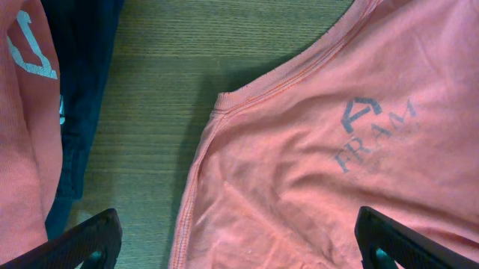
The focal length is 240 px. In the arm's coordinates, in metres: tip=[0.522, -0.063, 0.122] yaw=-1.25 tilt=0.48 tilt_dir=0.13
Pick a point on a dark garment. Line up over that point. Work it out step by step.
Dark garment: at (82, 19)
Where the gripper would land: (225, 174)
Error right in the image: about -0.104 m
Error up in the image: about 0.117 m
Image right, in the arm's axes = (cos(yaw), sin(yaw)) = (cos(-1.25), sin(-1.25)) = (0.315, -0.949)
Image up, in the arm's axes = (-sin(yaw), cos(yaw)) = (0.949, 0.315)
Move = error right * image right + error up * image up = -0.104 * (0.315, -0.949) + 0.117 * (0.949, 0.315) = (0.078, 0.136) m
Goal = tip + move = (0.522, -0.063) + (0.078, 0.136) = (0.600, 0.073) m
Length of the move = sqrt(0.078^2 + 0.136^2) = 0.157 m
Lined up to begin with (within 0.02 m)? 0.157 >= 0.02, so no
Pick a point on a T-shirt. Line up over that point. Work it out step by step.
T-shirt: at (343, 134)
Where the gripper would land: (225, 174)
Error right in the image: about 0.112 m
Error up in the image: about 0.036 m
Image right, in the arm's axes = (cos(yaw), sin(yaw)) = (cos(-1.25), sin(-1.25)) = (0.315, -0.949)
Image up, in the arm's axes = (-sin(yaw), cos(yaw)) = (0.949, 0.315)
Move = error right * image right + error up * image up = 0.112 * (0.315, -0.949) + 0.036 * (0.949, 0.315) = (0.069, -0.095) m
Goal = tip + move = (0.522, -0.063) + (0.069, -0.095) = (0.591, -0.158) m
Length of the move = sqrt(0.069^2 + (-0.095)^2) = 0.117 m
Lined up to begin with (within 0.02 m)? 0.117 >= 0.02, so no
